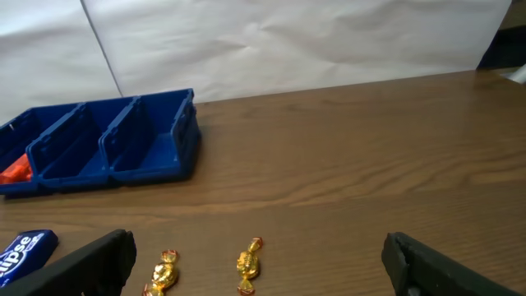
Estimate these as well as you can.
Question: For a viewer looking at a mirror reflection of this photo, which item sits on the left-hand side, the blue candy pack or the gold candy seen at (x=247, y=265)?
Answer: the gold candy

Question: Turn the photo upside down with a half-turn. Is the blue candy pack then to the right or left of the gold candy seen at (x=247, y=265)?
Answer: right

